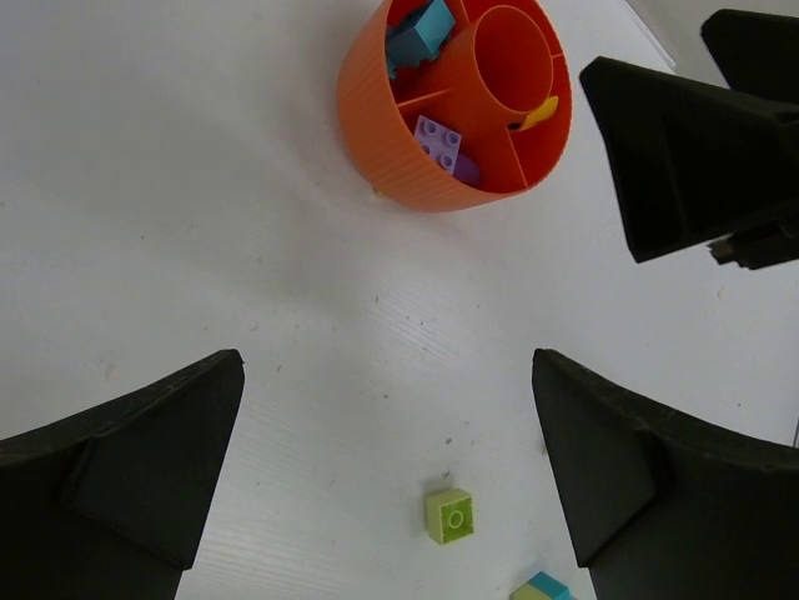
Is the orange-red dish near x=375, y=138 within 5 inches of the gripper's fingertips, taking the shortest straight path? Reply YES or NO.
Answer:
NO.
Tell me if the lime green brick near x=450, y=515 is up or down from the orange-red dish near x=375, y=138 in this photo.
Answer:
down
keeping the gripper still, which horizontal direction in the frame should the lime green brick near x=450, y=515 go to line up with it?
Answer:
left
